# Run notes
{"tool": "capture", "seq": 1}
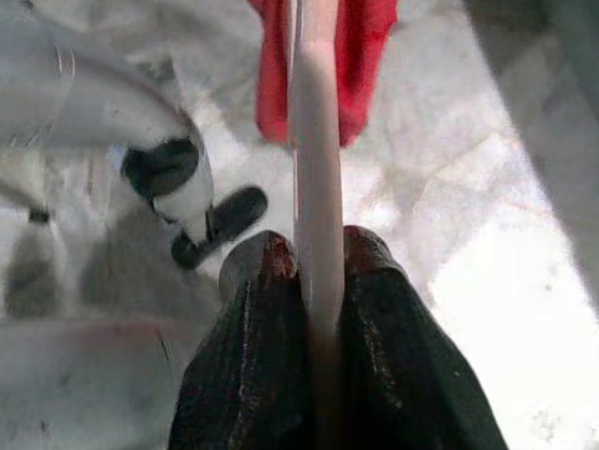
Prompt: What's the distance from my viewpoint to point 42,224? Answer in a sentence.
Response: The estimated depth of point 42,224 from the camera is 35.3 inches.

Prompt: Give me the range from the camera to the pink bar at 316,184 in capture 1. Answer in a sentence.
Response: Measured from the camera, the pink bar at 316,184 in capture 1 is 3.0 inches away.

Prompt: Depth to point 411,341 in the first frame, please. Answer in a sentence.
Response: Measured from the camera, point 411,341 in the first frame is 2.5 inches away.

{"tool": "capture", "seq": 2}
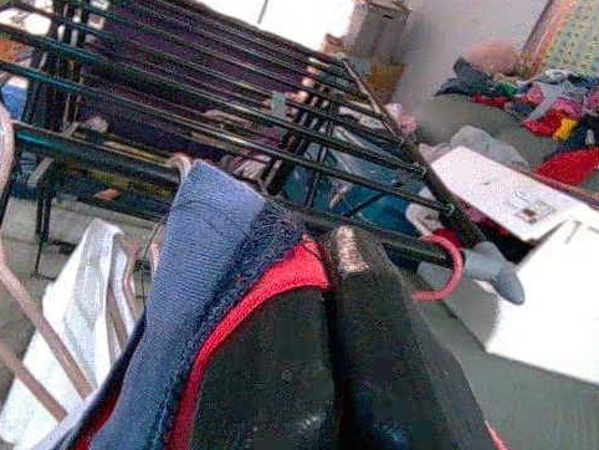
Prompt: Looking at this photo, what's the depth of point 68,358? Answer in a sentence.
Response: The estimated depth of point 68,358 from the camera is 13.5 inches.

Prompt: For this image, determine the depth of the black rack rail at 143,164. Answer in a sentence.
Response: Looking through the camera, the black rack rail at 143,164 is about 13.6 inches away.

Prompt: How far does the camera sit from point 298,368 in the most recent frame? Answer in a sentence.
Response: Point 298,368 in the most recent frame lies at roughly 2.4 inches from the camera.

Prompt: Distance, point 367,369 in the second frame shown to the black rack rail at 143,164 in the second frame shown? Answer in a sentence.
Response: The black rack rail at 143,164 in the second frame shown lies at a distance from point 367,369 in the second frame shown of about 12.3 inches.

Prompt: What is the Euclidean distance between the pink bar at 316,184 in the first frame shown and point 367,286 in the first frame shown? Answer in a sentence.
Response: The straight-line distance between the pink bar at 316,184 in the first frame shown and point 367,286 in the first frame shown is 0.7 inches.

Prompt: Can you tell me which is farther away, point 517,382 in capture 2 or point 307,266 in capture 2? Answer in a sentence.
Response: Between point 517,382 in capture 2 and point 307,266 in capture 2, the greater distance from the camera belongs to point 517,382 in capture 2.

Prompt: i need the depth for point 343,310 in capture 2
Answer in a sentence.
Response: Relative to the camera, point 343,310 in capture 2 sits at a depth of 2.9 inches.

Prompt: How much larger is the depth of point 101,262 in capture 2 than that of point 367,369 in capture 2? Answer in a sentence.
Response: The extra depth of point 101,262 in capture 2 over point 367,369 in capture 2 is 16.3 inches.

